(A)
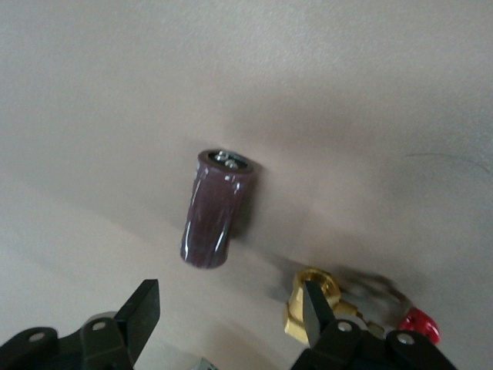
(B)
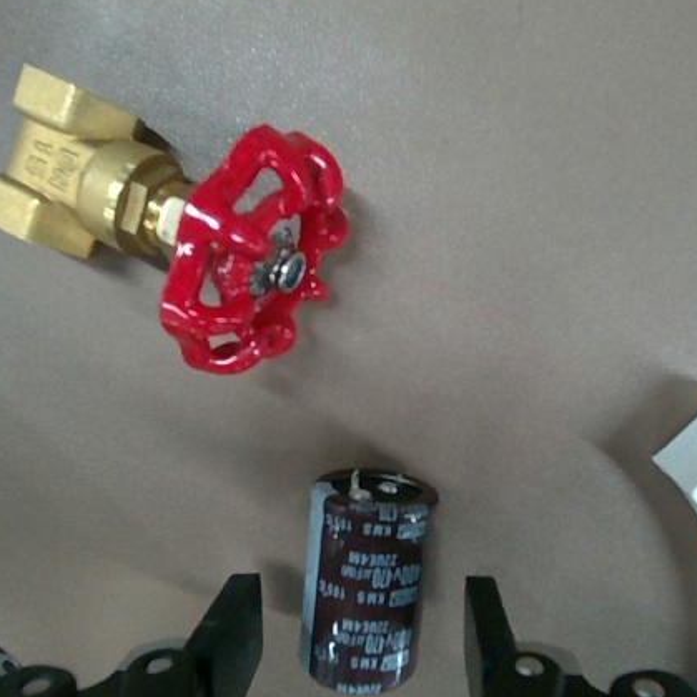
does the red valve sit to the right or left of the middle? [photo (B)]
left
